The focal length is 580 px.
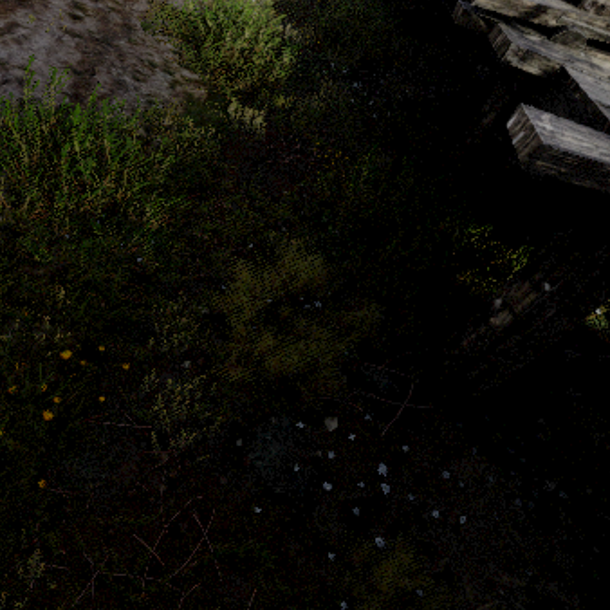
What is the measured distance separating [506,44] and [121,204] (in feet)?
9.25

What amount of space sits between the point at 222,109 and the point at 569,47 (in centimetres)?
290

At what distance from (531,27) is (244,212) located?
2.57m

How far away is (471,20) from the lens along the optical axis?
14.3 ft

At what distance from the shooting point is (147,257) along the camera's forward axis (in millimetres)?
3765

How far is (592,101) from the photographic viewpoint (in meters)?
3.47

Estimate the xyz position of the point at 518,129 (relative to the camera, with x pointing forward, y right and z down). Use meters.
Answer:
(2.92, 1.03, -0.88)

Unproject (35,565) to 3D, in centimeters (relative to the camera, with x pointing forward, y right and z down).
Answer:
(256, -120, 114)

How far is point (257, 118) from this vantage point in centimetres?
523

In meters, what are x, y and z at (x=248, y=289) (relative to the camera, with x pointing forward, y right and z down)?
(3.89, -0.40, -0.12)

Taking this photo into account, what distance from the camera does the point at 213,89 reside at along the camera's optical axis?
5.53 meters

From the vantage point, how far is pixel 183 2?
6.42 m

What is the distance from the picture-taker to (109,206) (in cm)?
382

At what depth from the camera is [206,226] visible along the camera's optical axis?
168 inches

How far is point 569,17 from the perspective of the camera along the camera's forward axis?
14.0 feet

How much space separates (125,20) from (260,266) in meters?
3.62

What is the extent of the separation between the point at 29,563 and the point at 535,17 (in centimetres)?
465
